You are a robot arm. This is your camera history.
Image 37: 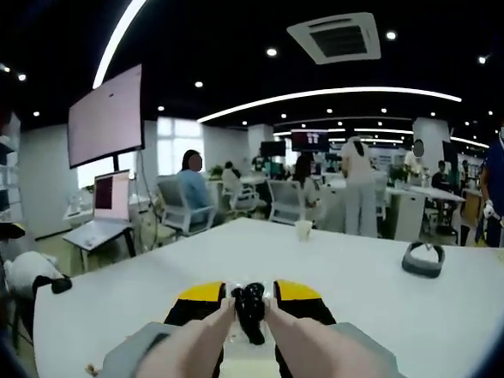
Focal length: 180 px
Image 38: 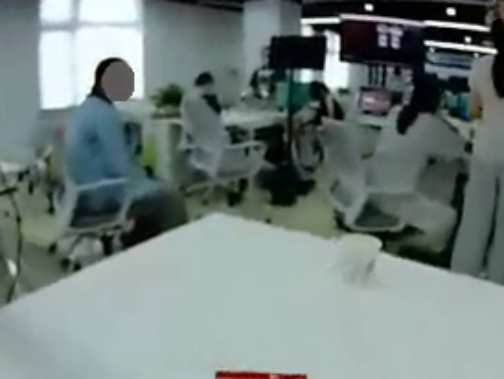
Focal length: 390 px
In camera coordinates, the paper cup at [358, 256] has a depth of 0.67 m.
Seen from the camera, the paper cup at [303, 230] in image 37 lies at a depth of 0.73 m.
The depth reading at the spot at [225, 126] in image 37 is 5.92 m.
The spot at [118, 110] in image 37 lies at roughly 0.52 m from the camera.
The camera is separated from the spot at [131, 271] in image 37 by 0.48 m.
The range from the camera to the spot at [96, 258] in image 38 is 2.34 m.
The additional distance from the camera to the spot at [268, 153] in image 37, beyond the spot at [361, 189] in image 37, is 2.14 m.
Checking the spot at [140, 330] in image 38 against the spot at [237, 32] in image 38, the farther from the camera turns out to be the spot at [237, 32] in image 38.
